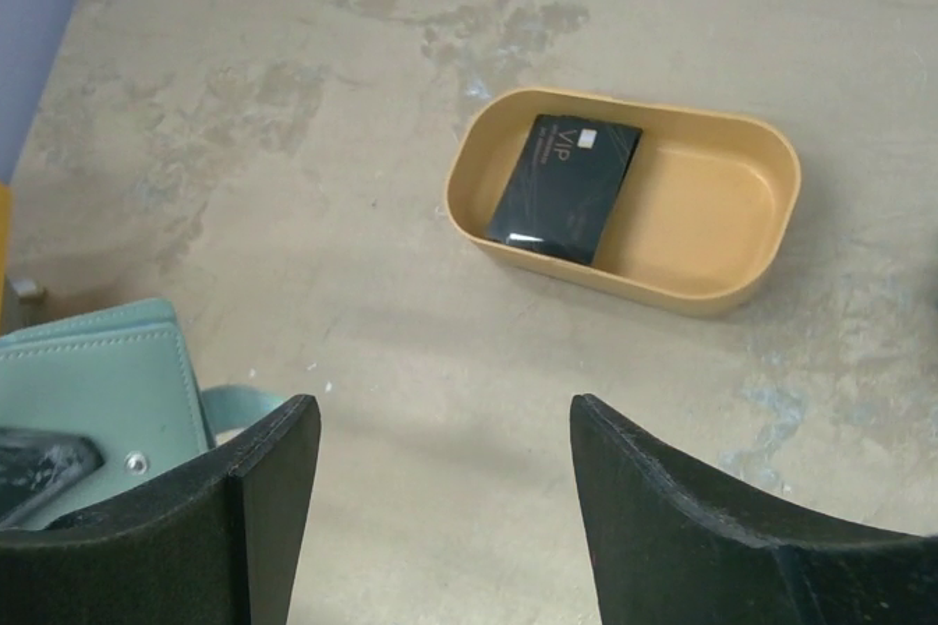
Does reaching the tan oval tray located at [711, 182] mean moving the hand left or right? It's right for the tan oval tray.
After a 100 mm push forward along its pointing axis, is the end effector still shy of the tan oval tray? (yes/no) Yes.
Along the line the hand is pointing, how far ahead of the fingertips does the card holder located at [88, 375] lie? A rough figure will do. The card holder located at [88, 375] is 50 mm ahead.
Which side of the fingers is the card holder located at [88, 375] on, and how far over? A rough figure will do. 134 mm to the left.
